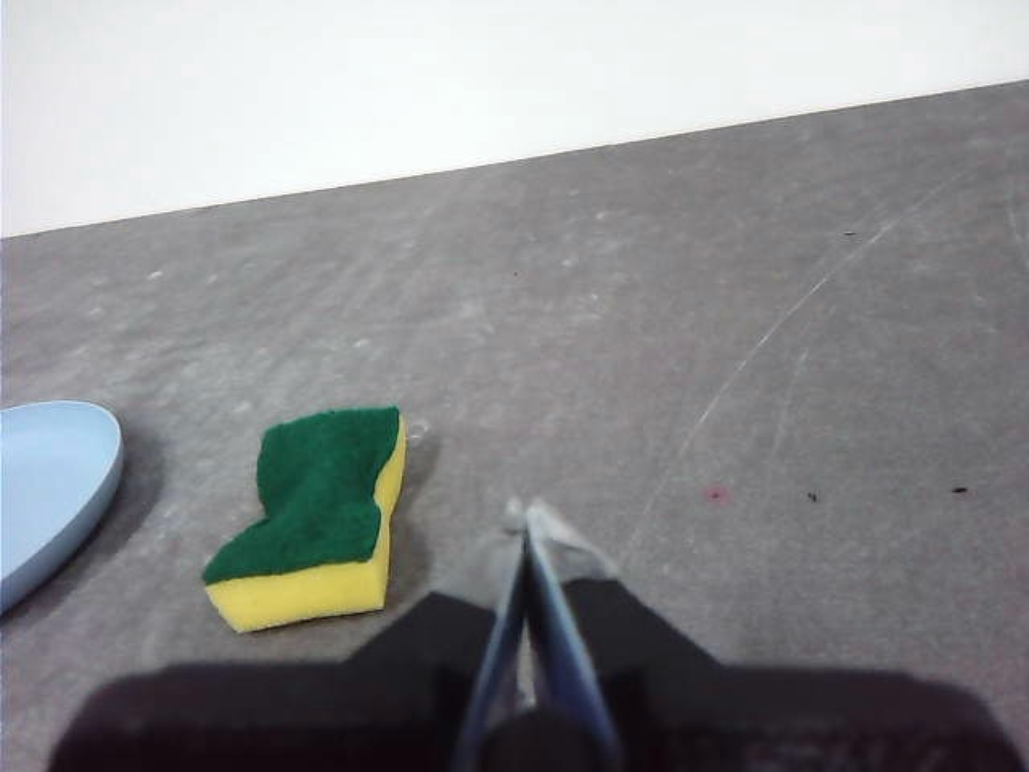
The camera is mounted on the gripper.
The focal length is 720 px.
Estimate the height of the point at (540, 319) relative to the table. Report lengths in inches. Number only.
0.0
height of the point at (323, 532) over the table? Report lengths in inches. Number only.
1.1
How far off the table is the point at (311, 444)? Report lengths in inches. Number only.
1.3
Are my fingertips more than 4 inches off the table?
yes
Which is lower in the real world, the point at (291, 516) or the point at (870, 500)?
point at (870, 500)
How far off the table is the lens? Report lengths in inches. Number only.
8.4
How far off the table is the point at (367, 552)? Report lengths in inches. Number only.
1.0
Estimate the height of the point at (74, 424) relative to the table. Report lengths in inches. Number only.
0.8
